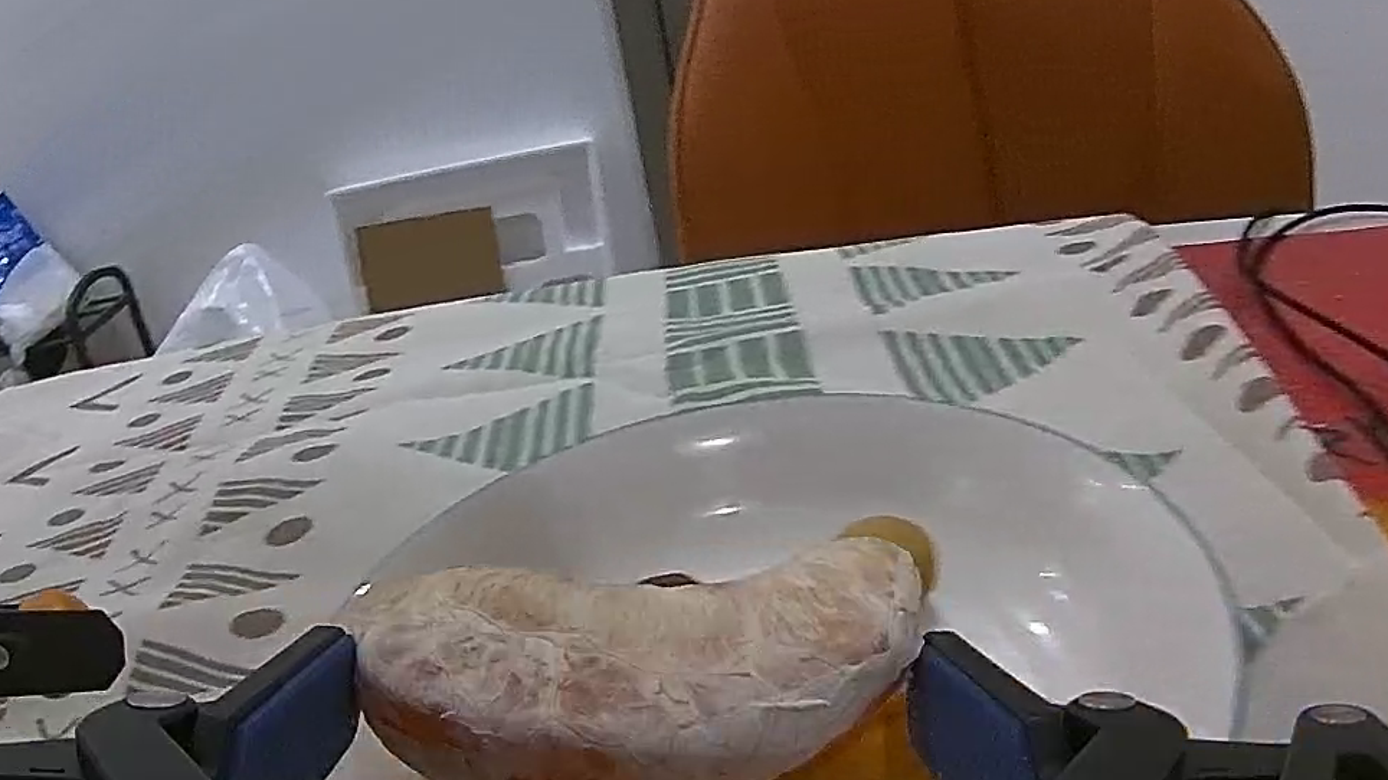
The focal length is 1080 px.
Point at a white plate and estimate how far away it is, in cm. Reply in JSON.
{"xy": [1074, 570], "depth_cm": 24.2}
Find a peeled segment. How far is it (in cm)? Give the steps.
Location: (537, 694)
Endpoints: (361, 704), (912, 663)
Size in the image = √((912 − 361)² + (704 − 663)²) = 553 px
True size ≈ 6.7 cm
Depth = focal length × true size / size in the image = 1080 × 6.7 / 553 = 13.1 cm
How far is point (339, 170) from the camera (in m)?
1.773
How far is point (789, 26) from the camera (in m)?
0.713
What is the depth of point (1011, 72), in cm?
73.7
